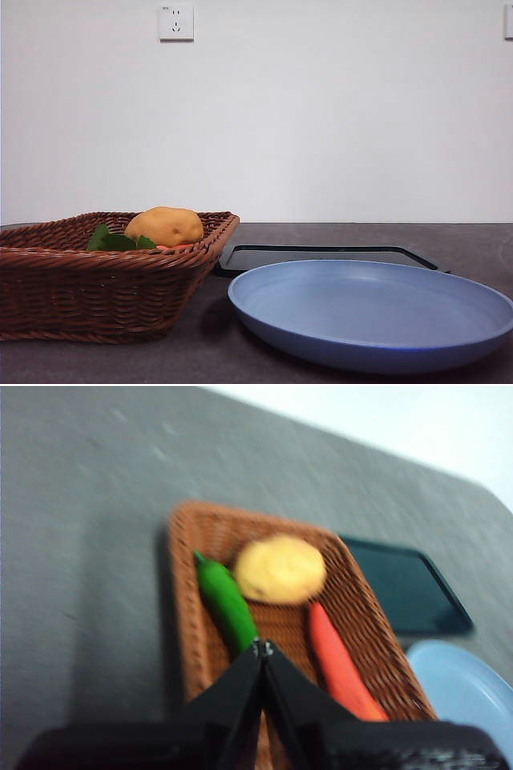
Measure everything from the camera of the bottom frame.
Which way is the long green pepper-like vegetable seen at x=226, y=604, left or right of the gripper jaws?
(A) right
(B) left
B
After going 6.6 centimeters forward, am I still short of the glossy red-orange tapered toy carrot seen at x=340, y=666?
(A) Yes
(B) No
A
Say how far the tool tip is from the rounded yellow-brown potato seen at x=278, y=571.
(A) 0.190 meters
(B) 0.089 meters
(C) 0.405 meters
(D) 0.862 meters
A
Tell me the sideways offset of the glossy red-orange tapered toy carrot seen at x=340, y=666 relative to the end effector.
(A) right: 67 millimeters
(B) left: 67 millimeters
A
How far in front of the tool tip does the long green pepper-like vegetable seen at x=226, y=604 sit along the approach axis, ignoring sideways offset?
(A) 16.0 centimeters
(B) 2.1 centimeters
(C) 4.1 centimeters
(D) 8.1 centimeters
A
